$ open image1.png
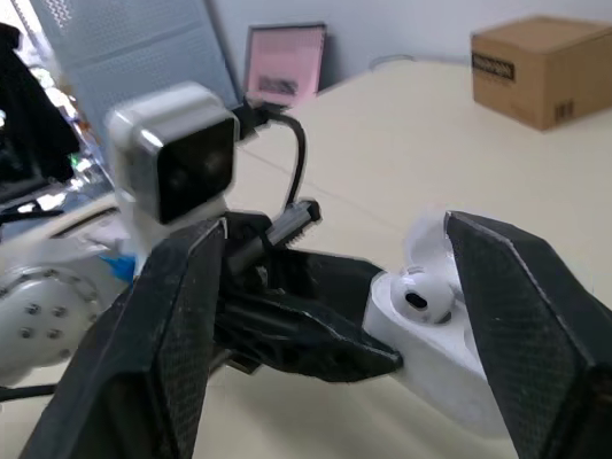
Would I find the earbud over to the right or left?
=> Right.
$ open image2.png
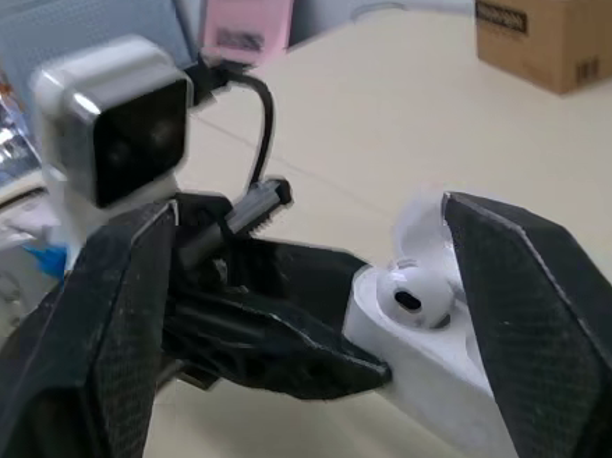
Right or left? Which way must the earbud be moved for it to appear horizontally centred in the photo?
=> Left.
